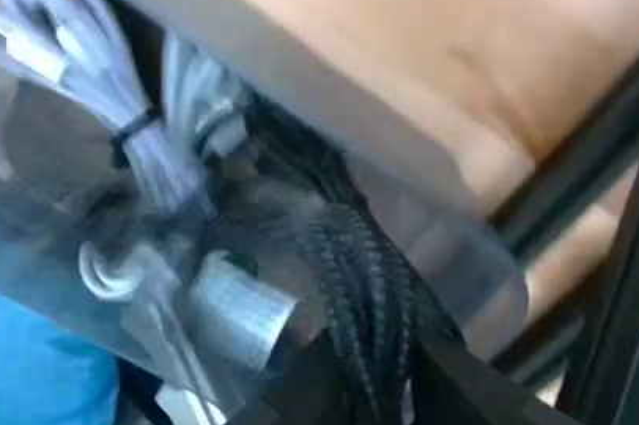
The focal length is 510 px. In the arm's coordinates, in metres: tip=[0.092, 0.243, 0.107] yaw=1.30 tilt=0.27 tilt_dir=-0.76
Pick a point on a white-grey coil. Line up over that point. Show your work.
White-grey coil: at (137, 126)
Where the gripper would land: (381, 342)
Offset right in the picture ≈ -0.087 m
Offset up in the picture ≈ 0.017 m
Picture right, in the arm's axes = (cos(yaw), sin(yaw)) = (cos(1.30), sin(1.30)) = (0.267, 0.964)
Picture up, in the arm's axes = (-sin(yaw), cos(yaw)) = (-0.964, 0.267)
Move = offset right × picture right + offset up × picture up = -0.087 × (0.267, 0.964) + 0.017 × (-0.964, 0.267) = (-0.040, -0.079) m
New position = tip + move = (0.092, 0.243) + (-0.040, -0.079) = (0.052, 0.164) m
Distance to move = √((-0.040)² + (-0.079)²) = 0.089 m
Lined up before moving (within 0.02 m)? 0.089 ≥ 0.02, so no
